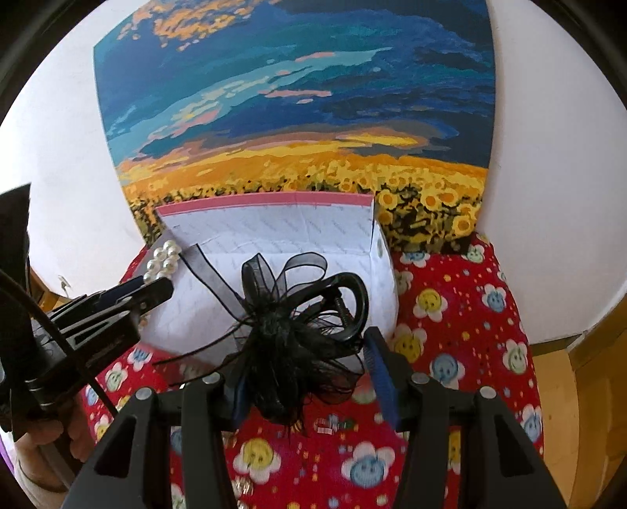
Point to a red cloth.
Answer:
(450, 313)

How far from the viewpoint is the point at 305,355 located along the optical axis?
0.372ft

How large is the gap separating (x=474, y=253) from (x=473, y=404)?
26.5 cm

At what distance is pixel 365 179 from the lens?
9.01 inches

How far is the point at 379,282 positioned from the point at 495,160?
223 mm

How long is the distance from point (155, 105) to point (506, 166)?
44.0cm

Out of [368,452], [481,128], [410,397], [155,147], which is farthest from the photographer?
[155,147]

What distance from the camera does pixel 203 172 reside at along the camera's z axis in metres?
0.24

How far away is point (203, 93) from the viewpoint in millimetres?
179

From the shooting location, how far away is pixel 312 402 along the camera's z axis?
6.90 inches

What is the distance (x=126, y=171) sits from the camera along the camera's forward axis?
246 mm

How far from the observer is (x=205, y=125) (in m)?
0.20

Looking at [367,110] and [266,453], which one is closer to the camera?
[266,453]

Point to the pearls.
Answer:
(162,260)

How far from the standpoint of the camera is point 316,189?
0.24 metres

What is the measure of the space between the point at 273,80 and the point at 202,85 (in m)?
0.08

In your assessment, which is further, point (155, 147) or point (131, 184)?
point (131, 184)

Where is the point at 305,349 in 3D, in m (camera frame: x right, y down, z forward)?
(-0.005, 0.039, 0.116)

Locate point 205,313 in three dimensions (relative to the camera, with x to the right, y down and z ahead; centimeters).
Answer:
(-12.0, 4.6, 24.2)
